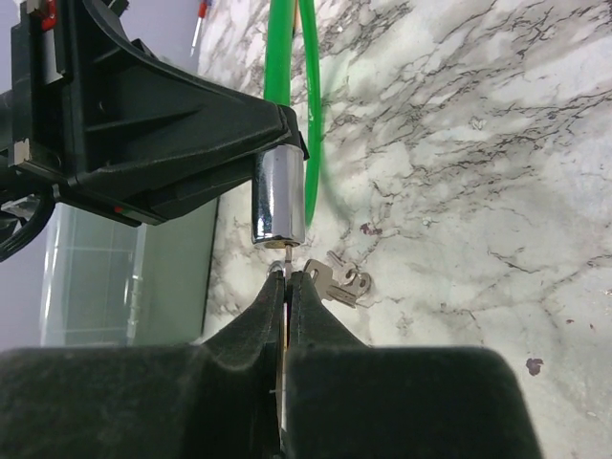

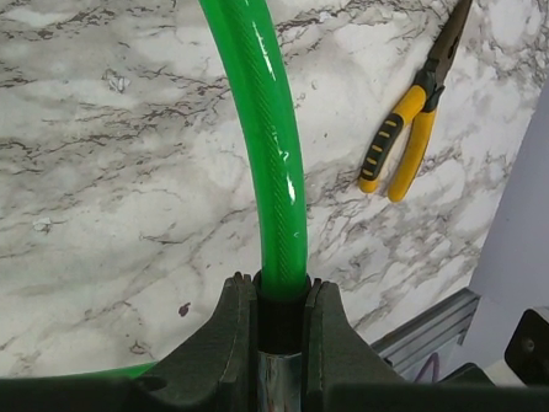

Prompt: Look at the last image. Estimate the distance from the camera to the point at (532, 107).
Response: Around 53.4 cm

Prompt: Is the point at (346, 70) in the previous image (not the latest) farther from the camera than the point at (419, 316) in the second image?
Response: Nope

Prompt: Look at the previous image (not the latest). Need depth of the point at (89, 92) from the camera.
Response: Around 15.7 cm

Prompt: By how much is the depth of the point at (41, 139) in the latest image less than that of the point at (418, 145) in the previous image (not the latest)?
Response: 6.7 cm

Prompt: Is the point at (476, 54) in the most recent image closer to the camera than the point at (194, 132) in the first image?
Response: Nope

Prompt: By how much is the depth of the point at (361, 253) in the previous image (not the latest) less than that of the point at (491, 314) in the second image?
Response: 34.5 cm

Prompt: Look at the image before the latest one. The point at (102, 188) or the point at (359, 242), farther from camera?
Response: The point at (359, 242)

